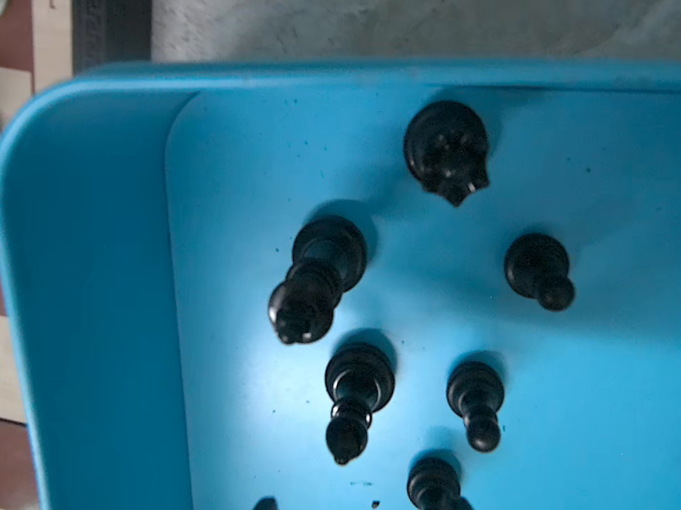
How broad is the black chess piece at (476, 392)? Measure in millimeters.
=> 13 mm
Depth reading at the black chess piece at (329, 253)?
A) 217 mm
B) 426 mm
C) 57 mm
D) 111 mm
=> D) 111 mm
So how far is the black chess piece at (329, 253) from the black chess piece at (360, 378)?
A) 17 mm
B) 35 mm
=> B) 35 mm
